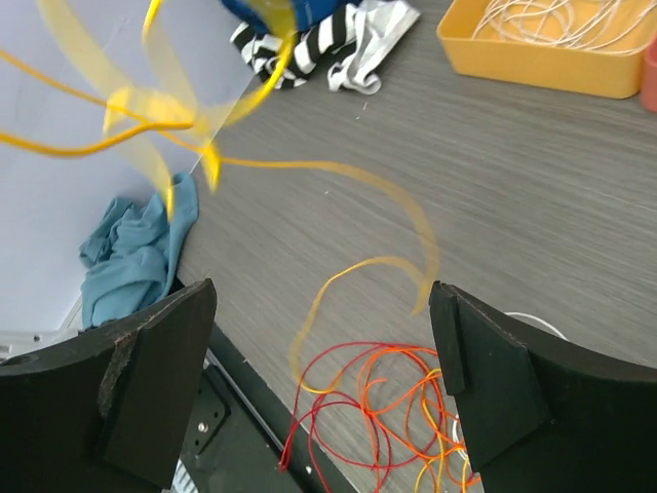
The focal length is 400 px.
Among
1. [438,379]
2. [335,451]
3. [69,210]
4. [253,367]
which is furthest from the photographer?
[69,210]

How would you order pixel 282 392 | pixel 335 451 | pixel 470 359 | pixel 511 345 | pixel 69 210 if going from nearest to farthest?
pixel 511 345
pixel 470 359
pixel 335 451
pixel 282 392
pixel 69 210

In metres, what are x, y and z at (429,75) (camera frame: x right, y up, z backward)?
(0.114, 0.195, -0.457)

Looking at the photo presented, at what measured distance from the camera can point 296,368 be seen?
429 mm

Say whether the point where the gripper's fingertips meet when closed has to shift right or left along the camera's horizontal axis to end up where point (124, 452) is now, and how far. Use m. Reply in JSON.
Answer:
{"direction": "left", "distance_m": 0.042}

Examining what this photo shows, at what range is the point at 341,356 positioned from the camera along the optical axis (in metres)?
0.405

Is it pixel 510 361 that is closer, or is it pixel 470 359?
pixel 510 361

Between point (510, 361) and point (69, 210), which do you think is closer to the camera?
point (510, 361)

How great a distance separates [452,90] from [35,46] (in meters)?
0.517

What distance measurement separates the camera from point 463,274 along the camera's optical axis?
0.366 meters

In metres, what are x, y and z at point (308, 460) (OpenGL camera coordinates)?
(-0.021, -0.210, -0.390)

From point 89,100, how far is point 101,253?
22.9cm

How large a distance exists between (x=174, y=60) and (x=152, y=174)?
187 millimetres

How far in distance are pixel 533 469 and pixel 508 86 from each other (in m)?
0.404

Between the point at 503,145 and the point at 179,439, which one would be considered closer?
the point at 179,439

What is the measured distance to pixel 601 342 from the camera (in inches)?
11.66

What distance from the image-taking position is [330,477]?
37.3 centimetres

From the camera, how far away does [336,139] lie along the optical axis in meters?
0.502

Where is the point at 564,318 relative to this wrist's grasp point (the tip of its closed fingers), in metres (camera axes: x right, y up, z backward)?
(0.187, -0.039, -0.164)

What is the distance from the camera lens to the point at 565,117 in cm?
36.2

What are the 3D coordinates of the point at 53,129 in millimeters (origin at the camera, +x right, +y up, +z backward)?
(-387, 163, -558)

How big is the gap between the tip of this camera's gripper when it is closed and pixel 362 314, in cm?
26.5

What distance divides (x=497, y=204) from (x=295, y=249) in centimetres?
23.0

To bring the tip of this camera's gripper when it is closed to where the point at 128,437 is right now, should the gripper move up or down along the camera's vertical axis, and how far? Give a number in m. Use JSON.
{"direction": "down", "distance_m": 0.024}

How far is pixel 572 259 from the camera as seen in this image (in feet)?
1.060

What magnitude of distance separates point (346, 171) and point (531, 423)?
41.7 centimetres

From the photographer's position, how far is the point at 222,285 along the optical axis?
52.8cm
